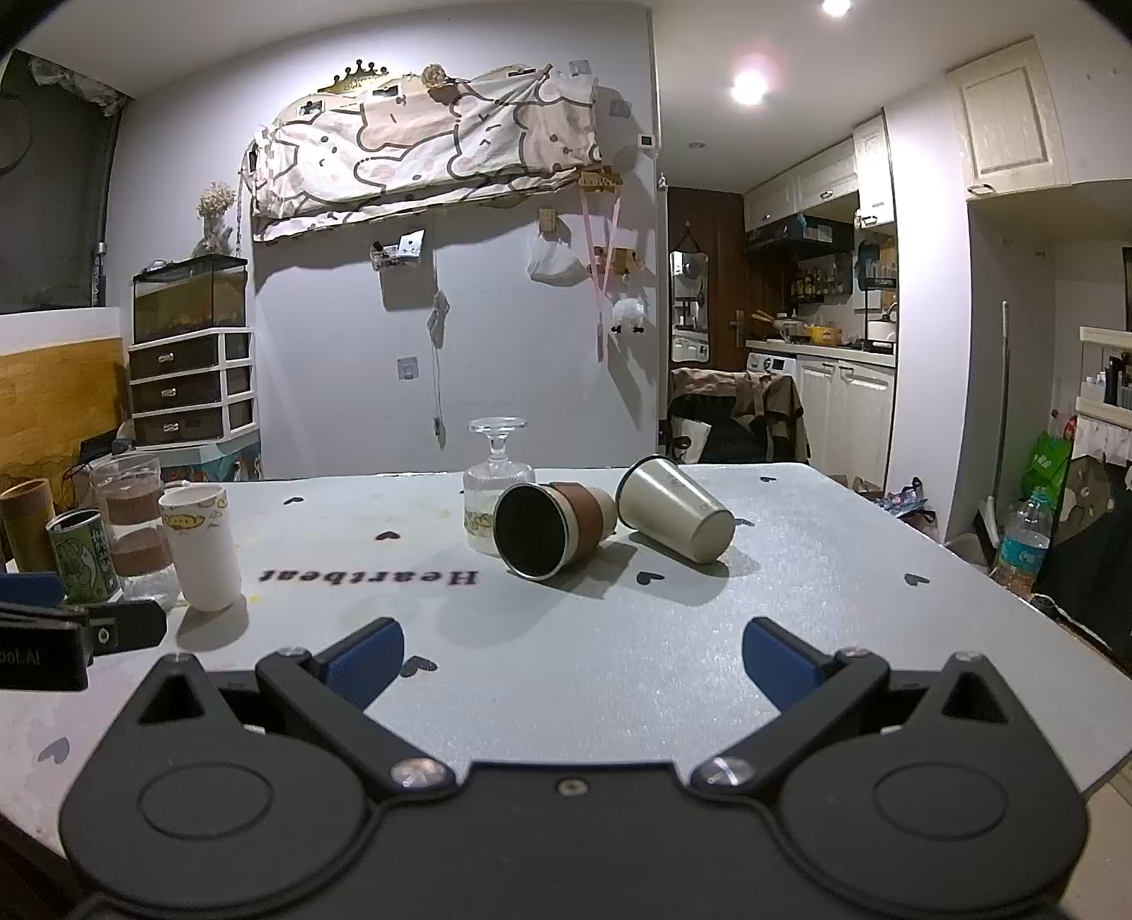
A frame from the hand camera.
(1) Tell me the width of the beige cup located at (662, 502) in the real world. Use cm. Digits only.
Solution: 6.6
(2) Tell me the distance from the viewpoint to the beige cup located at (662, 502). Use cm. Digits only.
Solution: 48.1
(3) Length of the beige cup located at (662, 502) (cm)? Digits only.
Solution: 12.0
